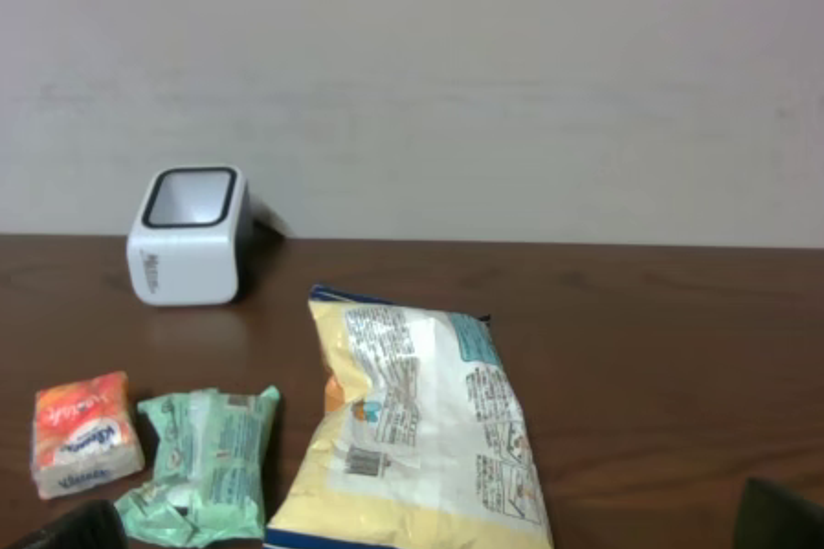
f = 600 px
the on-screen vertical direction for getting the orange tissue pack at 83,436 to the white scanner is up
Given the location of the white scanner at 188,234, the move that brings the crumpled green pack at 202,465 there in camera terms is 7.7 centimetres to the left, 14.4 centimetres up and 18.1 centimetres forward.
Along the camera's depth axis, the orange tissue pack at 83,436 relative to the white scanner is closer.
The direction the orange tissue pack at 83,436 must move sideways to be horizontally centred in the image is right.
